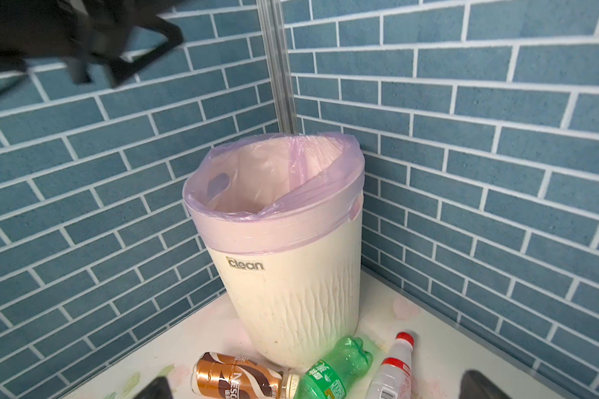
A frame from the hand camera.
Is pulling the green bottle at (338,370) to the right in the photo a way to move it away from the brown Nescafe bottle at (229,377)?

Yes.

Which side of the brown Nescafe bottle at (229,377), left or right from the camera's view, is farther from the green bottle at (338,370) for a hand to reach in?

Left.

